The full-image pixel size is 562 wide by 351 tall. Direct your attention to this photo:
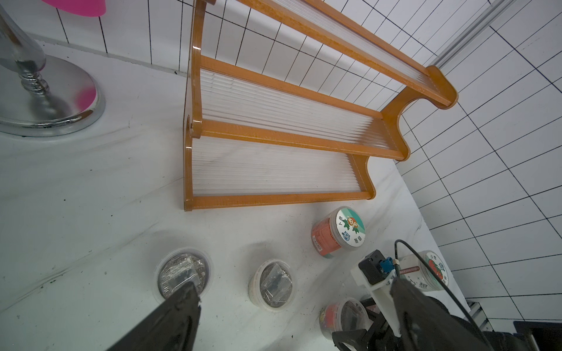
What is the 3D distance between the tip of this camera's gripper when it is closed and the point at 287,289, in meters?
0.253

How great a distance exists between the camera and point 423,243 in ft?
2.129

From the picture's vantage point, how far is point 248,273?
34.4 cm

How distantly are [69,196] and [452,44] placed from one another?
1.047 m

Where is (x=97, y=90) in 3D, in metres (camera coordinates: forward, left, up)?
(0.343, 0.338, 0.140)

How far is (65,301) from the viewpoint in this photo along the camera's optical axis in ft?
0.755

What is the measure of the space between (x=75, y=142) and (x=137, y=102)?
12.1 cm

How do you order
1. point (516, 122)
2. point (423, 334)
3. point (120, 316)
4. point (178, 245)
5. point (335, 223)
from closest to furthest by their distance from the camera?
point (423, 334), point (120, 316), point (178, 245), point (335, 223), point (516, 122)

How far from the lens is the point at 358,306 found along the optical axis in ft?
1.118

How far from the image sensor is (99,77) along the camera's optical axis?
14.53 inches

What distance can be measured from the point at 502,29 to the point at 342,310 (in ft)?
2.831

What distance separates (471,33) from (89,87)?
3.315ft

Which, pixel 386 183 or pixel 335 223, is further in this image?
pixel 386 183

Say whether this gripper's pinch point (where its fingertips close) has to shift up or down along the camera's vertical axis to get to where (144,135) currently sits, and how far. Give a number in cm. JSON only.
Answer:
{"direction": "up", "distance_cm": 12.0}

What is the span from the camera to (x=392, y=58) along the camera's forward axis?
1.124 ft

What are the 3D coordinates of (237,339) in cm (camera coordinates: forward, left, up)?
(29.3, 8.0, -22.7)

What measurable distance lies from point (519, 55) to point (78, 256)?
1.054 meters

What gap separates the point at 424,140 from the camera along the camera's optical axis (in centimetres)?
74.6

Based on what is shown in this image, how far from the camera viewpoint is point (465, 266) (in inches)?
25.88

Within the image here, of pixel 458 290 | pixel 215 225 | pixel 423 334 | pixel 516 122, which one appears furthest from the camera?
pixel 458 290

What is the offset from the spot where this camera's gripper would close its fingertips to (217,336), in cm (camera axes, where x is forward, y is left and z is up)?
(18.8, 10.6, -16.6)

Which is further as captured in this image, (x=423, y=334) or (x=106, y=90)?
(x=106, y=90)

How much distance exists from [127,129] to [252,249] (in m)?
0.303

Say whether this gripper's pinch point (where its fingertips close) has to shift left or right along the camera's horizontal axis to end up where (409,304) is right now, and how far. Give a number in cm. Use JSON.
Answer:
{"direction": "right", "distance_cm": 4.7}

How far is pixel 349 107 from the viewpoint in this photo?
482mm

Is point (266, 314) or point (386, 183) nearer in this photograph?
point (266, 314)

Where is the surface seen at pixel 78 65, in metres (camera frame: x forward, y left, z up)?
(0.360, 0.387, 0.189)
